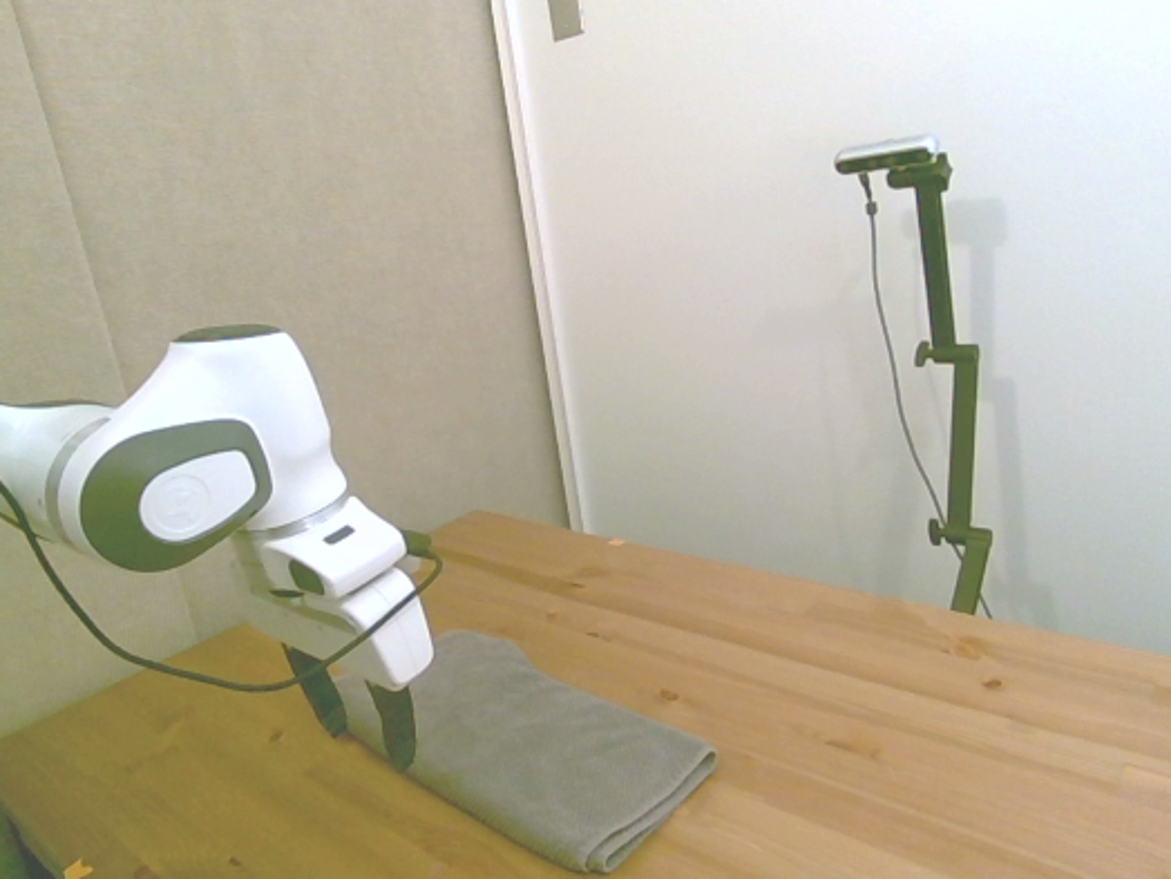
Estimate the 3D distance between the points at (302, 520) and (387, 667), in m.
0.12
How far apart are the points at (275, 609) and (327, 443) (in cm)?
15.5
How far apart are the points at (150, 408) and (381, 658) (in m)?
0.22
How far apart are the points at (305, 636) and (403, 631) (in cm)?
10.9
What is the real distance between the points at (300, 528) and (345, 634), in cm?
8.3
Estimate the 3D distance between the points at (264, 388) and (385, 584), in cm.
15.3
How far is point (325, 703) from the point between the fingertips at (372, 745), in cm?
5.2
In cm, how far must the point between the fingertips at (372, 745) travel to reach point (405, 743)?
5.4
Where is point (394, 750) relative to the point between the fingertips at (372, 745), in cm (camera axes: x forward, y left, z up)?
-4.6, -2.9, 1.4
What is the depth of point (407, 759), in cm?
67.7
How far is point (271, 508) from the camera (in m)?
0.59
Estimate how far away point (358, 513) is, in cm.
63.1
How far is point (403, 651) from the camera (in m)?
0.60
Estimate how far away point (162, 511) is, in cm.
51.3
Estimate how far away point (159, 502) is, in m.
0.51
